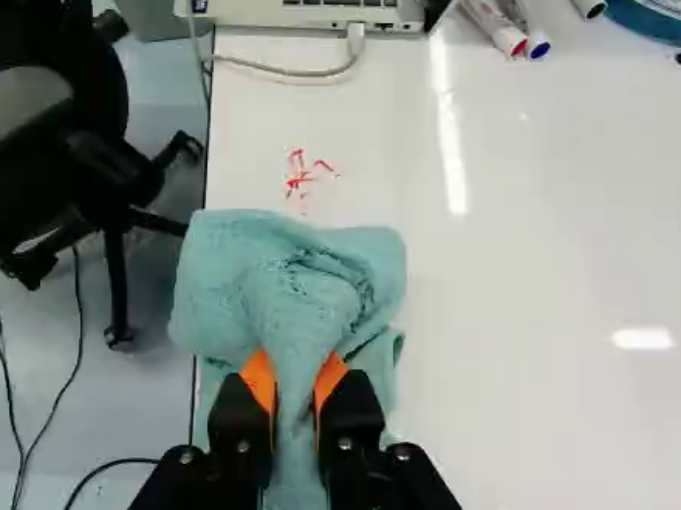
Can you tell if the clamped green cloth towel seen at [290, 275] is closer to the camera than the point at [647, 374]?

Yep

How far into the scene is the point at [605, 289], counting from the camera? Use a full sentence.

The camera is separated from the point at [605, 289] by 0.284 m.

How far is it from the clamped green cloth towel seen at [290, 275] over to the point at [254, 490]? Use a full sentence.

The 3D distance between the clamped green cloth towel seen at [290, 275] and the point at [254, 490] comes to 0.087 m.

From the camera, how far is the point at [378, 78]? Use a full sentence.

The range from the camera to the point at [378, 78] is 0.340 m.

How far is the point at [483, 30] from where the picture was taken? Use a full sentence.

In camera coordinates, the point at [483, 30] has a depth of 0.377 m.

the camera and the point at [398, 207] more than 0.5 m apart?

Nope

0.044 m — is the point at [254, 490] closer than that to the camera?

Nope

